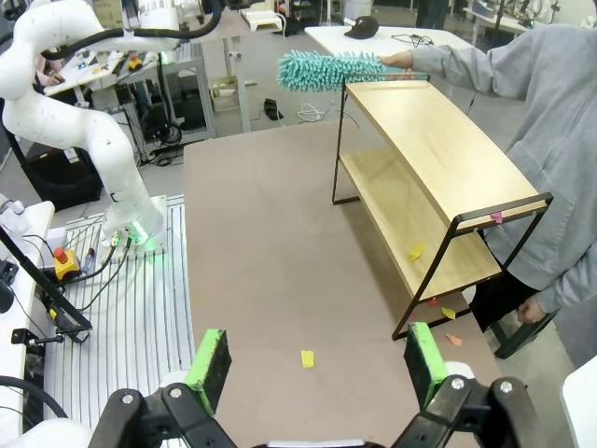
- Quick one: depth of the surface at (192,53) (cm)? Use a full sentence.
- The camera is separated from the surface at (192,53) by 207.6 cm.
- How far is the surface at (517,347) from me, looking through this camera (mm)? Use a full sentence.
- The z-distance from the camera to the surface at (517,347) is 1256 mm.
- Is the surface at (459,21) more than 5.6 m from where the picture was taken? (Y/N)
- N
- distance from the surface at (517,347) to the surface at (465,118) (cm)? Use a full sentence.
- The distance separating the surface at (517,347) and the surface at (465,118) is roughly 123.5 cm.
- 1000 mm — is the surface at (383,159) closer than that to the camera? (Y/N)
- Y
